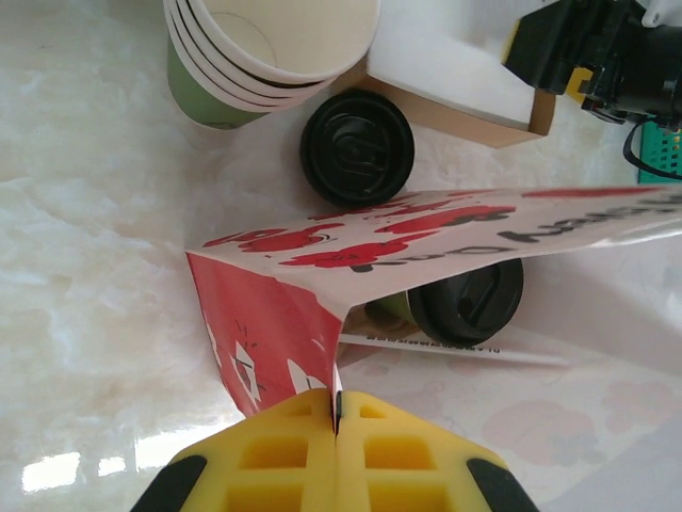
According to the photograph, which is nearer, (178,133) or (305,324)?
(305,324)

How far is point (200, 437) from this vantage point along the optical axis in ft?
1.035

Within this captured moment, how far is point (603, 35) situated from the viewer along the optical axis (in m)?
0.271

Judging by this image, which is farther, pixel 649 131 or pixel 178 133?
pixel 649 131

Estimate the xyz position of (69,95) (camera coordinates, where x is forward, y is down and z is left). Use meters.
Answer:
(0.269, -0.106, 0.171)

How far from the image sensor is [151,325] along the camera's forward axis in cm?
29.7

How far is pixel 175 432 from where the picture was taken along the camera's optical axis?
0.307 meters

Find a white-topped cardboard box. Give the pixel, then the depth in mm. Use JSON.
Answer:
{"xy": [458, 64], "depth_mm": 361}

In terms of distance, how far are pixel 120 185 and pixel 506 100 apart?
1.105 ft

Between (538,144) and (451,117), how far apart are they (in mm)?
162

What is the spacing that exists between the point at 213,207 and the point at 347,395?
253 millimetres

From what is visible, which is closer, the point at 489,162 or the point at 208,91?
the point at 208,91

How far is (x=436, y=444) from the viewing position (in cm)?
6.9

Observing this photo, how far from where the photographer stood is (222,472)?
0.198 ft

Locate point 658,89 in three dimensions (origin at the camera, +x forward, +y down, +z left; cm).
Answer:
(26.8, -11.0, -20.9)

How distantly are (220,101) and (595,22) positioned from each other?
0.820 feet

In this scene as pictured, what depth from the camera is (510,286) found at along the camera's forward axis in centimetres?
26.0

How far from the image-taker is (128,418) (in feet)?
0.958
